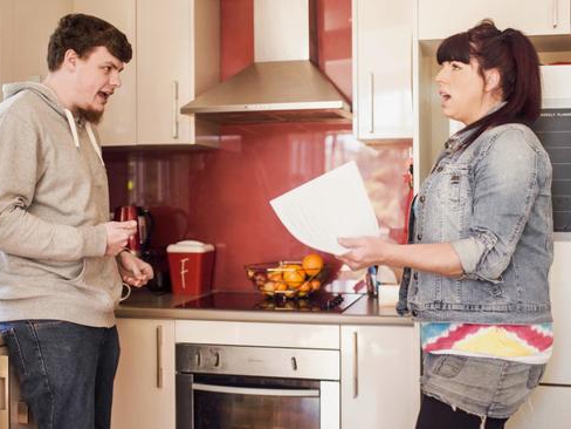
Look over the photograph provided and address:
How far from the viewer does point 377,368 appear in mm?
2354

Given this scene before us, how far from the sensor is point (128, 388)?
8.30 feet

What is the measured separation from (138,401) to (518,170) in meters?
1.61

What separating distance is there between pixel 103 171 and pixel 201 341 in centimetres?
75

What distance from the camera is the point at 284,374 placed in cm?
238

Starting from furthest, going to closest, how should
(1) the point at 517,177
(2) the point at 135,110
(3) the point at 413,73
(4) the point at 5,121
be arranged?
1. (2) the point at 135,110
2. (3) the point at 413,73
3. (4) the point at 5,121
4. (1) the point at 517,177

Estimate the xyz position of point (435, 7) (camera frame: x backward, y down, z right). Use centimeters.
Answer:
(-232, -63, 46)

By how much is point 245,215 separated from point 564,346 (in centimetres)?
139

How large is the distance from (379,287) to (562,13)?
104cm

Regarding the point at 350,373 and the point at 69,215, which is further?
the point at 350,373

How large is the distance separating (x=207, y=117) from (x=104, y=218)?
101 centimetres

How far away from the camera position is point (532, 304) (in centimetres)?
150

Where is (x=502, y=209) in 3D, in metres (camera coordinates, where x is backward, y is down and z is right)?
(-1.43, -0.01, 0.41)

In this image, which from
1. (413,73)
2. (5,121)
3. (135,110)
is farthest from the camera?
(135,110)

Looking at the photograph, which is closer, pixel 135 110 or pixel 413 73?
pixel 413 73

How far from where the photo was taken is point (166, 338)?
2.50 m

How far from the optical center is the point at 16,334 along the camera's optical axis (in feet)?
5.93

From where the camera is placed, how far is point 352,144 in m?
2.96

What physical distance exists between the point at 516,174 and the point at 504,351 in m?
0.35

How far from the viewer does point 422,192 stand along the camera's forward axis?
1.61 m

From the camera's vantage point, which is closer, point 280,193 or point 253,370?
point 253,370

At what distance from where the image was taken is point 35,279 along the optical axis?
1.76 m

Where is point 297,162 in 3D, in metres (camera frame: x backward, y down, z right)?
(-3.02, -0.21, 0.05)
